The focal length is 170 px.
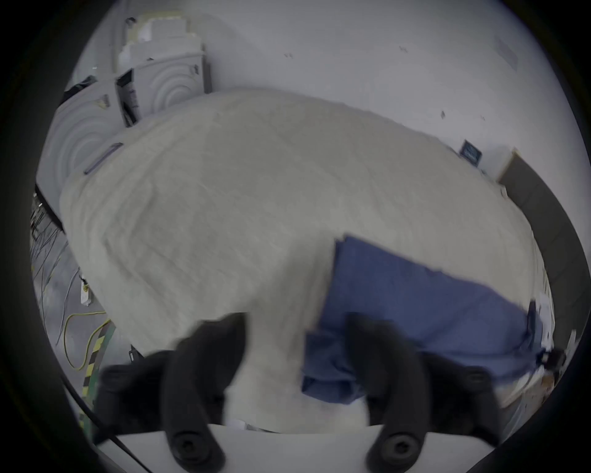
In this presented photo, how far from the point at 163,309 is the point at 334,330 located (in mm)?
160

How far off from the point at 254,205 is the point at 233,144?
18.4 centimetres

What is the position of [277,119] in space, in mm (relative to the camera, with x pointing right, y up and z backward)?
(-51, 323, -405)

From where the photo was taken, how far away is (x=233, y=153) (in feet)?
0.913

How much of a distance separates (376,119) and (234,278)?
0.843 metres

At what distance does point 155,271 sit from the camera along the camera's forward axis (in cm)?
14.5

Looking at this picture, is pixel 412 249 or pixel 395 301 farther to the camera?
pixel 412 249

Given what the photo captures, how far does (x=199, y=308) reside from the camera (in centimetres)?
13.4

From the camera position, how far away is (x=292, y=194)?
228 mm

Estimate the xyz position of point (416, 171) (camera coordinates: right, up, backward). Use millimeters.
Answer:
(283, 154, -329)

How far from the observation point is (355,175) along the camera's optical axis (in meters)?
0.273

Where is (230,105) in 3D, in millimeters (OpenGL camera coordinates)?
(-239, 481, -491)

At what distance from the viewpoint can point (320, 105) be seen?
1.936 ft

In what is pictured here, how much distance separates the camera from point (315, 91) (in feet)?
2.695

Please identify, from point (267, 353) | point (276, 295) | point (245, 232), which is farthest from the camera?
point (245, 232)

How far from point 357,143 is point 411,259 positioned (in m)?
0.299

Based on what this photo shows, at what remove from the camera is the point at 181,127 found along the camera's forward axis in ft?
1.196

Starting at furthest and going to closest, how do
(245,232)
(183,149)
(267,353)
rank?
1. (183,149)
2. (245,232)
3. (267,353)

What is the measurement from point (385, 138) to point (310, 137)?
0.895 feet

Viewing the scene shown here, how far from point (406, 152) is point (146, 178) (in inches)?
24.52

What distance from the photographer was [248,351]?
12.0cm

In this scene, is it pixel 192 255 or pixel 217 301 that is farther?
pixel 192 255

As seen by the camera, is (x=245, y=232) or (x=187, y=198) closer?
(x=245, y=232)
